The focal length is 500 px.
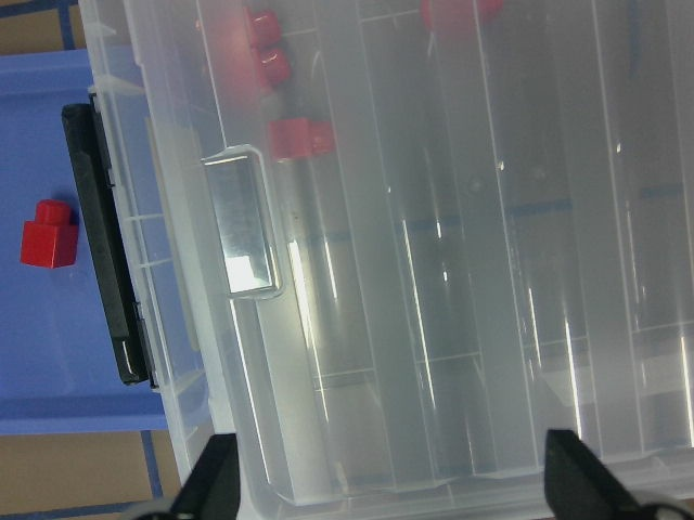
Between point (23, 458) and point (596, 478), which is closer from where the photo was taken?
point (596, 478)

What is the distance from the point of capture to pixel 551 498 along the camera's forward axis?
5.56 inches

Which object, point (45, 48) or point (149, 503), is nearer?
point (45, 48)

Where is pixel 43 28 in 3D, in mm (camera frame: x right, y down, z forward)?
(-269, -205, 439)

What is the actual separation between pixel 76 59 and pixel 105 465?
0.38 meters

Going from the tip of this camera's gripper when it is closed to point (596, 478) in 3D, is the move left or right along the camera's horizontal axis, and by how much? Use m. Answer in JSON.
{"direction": "right", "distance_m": 0.045}

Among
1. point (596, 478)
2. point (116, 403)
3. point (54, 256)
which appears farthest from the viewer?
point (116, 403)

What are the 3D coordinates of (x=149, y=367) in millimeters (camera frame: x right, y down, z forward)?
(-122, 64, 306)

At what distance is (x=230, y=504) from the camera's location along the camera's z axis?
0.446 ft

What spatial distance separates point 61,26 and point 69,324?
0.27 metres

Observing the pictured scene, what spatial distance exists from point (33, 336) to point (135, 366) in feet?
0.73

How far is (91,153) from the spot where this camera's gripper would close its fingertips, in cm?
25.4

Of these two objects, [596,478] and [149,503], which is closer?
[596,478]

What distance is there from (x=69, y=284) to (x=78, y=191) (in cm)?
19.4

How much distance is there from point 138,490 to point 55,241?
0.25 meters

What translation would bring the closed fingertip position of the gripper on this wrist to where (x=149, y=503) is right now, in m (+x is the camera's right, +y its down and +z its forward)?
(-0.207, 0.177, 0.327)

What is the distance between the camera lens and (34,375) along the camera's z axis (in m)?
0.48

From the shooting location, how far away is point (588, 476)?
0.12 meters

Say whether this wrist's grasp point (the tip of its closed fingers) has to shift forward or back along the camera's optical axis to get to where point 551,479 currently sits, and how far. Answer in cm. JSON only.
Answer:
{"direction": "back", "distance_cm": 1.9}

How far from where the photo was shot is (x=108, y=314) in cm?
31.7

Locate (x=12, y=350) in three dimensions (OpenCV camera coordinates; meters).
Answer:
(-0.319, 0.084, 0.474)

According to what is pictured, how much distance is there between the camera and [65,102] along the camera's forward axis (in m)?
0.44

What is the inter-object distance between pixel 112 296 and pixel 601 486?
289 millimetres

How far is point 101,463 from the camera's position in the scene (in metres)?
0.49

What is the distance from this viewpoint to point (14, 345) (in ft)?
1.55

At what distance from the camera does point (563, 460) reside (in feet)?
0.43

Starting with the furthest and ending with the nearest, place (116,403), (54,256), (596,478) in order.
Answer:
(116,403) > (54,256) > (596,478)
